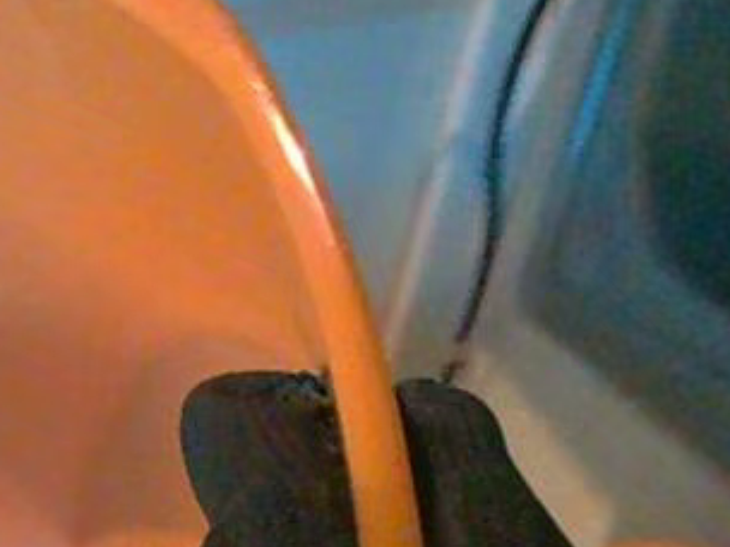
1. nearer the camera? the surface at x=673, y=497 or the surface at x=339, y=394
surface at x=339, y=394
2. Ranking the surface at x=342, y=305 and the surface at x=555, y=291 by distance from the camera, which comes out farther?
surface at x=555, y=291
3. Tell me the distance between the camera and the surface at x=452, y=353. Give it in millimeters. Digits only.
475
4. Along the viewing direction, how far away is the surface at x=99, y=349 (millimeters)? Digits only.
185
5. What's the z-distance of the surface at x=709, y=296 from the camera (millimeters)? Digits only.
303
